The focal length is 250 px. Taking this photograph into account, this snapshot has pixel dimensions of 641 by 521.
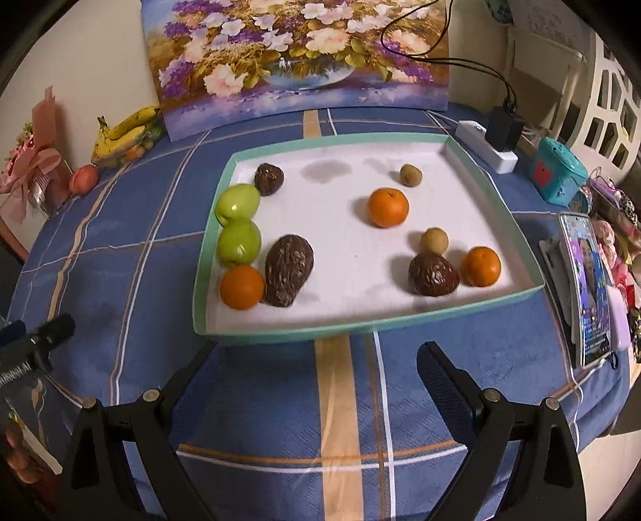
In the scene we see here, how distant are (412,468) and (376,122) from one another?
0.44 m

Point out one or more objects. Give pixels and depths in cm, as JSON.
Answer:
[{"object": "smaller dark fruit", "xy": [269, 178], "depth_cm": 23.6}, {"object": "small tan fruit", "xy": [434, 241], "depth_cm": 18.6}, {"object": "tray", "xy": [281, 335], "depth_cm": 15.2}, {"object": "orange", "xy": [241, 287], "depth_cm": 17.1}, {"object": "dark wrinkled avocado", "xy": [287, 275], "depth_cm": 17.6}]

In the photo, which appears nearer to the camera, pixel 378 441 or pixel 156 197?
pixel 378 441

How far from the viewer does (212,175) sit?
0.29m

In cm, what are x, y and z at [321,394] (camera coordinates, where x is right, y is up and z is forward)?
(0.1, -8.2, 15.5)

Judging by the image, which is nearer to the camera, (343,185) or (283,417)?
(283,417)

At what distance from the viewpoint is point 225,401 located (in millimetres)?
155

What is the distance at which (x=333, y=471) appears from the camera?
12.4cm

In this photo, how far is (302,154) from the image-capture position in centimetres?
27.9

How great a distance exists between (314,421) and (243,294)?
0.335ft

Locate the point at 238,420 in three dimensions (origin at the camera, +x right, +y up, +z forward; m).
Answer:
(-0.057, -0.103, 0.147)

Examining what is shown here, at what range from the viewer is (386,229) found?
8.65 inches

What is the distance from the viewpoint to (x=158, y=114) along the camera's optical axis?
36.5 cm

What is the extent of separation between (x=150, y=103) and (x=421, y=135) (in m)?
0.59

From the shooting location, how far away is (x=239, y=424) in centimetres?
14.5

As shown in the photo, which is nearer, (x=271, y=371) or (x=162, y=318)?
(x=271, y=371)

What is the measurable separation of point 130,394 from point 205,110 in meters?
0.48

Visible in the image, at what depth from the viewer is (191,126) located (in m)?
0.38
